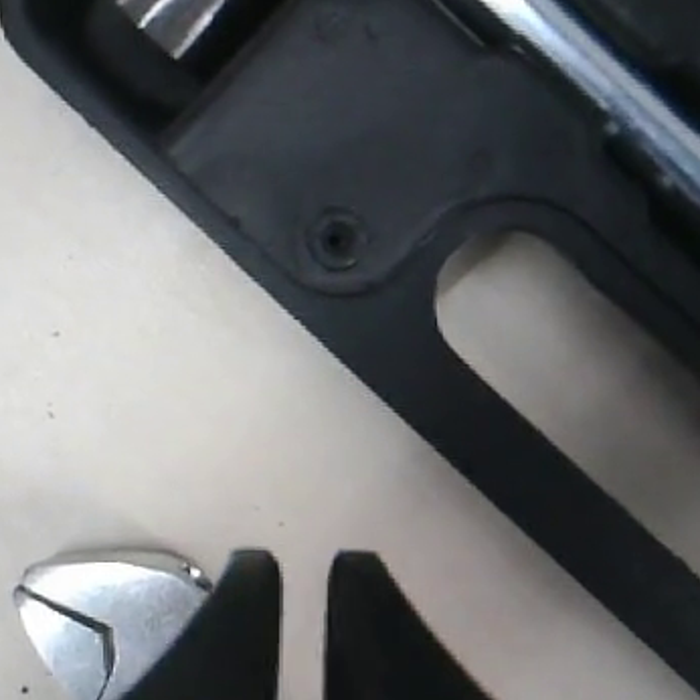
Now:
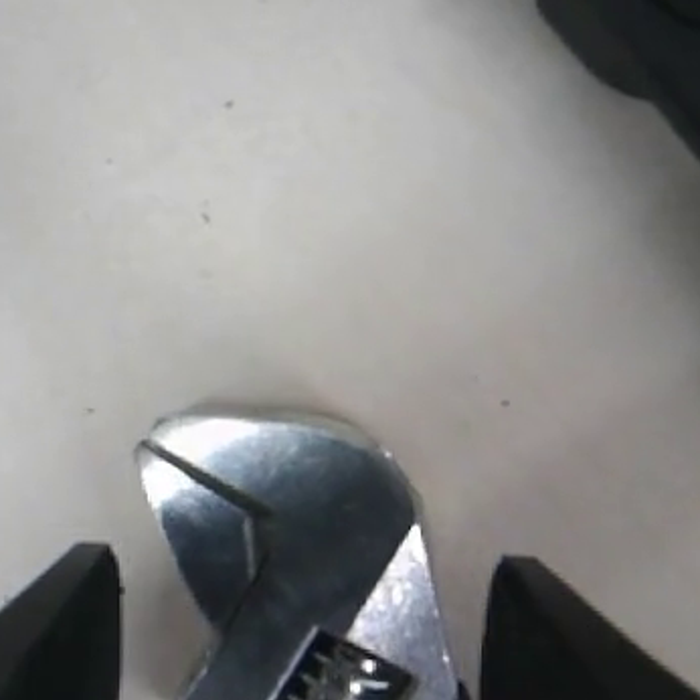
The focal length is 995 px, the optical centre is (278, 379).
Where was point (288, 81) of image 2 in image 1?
[95, 313]
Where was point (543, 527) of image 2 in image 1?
[319, 612]
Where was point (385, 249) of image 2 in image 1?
[180, 424]
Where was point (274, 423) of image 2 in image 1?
[107, 564]
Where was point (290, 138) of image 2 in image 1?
[102, 352]
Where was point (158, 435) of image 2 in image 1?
[28, 582]
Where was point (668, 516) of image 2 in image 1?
[408, 596]
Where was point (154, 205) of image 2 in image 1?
[12, 410]
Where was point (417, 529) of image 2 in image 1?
hidden
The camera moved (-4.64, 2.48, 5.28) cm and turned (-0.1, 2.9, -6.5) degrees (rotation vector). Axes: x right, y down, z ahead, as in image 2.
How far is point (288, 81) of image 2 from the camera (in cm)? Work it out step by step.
In image 1: (95, 313)
Lens distortion: small
With the camera's turn undone = (95, 313) rotated by (0.1, -2.9, 6.5) degrees = (51, 287)
Disparity in x = 51 − 288 = -237 px
Pixels from centre = 51 − 278 = -227 px
Depth = (focal length × move right − pixels from centre × move ahead) / disparity = (995 × (-4.64) − (-227) × 5.28) / (-237) = (-4616.8 − (-1198.56)) / (-237) = -3418.24 / (-237) = 14.4 cm
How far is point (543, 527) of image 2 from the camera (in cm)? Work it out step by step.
In image 1: (319, 612)
Lens distortion: small
With the camera's turn undone = (319, 612) rotated by (0.1, -2.9, 6.5) degrees = (242, 610)
Disparity in x = 242 − 543 = -301 px
Pixels from centre = 242 − 278 = -36 px
Depth = (focal length × move right − pixels from centre × move ahead) / disparity = (995 × (-4.64) − (-36) × 5.28) / (-301) = (-4616.8 − (-190.08)) / (-301) = -4426.72 / (-301) = 14.7 cm
